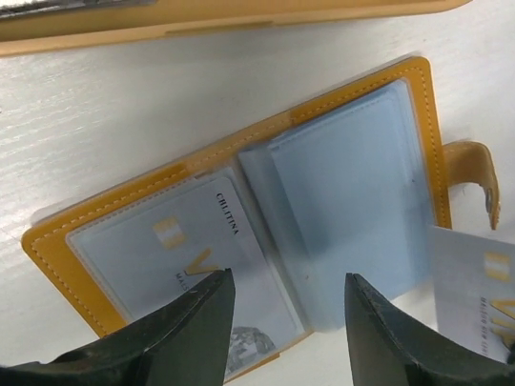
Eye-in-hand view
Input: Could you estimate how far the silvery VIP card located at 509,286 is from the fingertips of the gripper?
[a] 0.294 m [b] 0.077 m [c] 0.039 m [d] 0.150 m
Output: b
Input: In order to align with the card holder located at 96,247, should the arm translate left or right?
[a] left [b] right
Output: a
